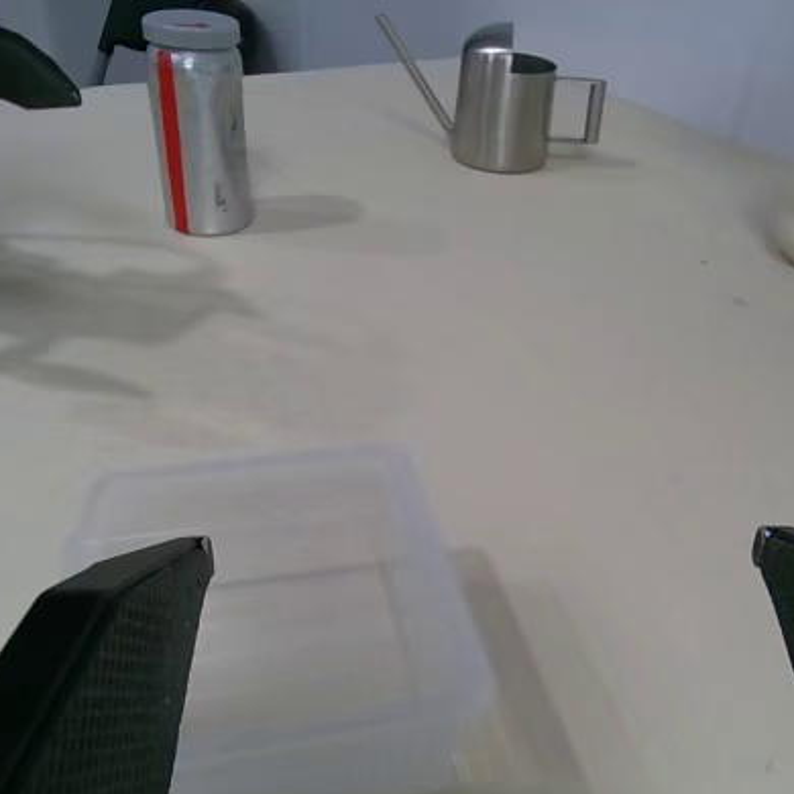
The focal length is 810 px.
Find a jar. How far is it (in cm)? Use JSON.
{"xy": [200, 121], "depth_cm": 44.4}
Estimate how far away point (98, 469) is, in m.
0.31
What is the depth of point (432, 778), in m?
0.22
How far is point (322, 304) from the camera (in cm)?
42.6
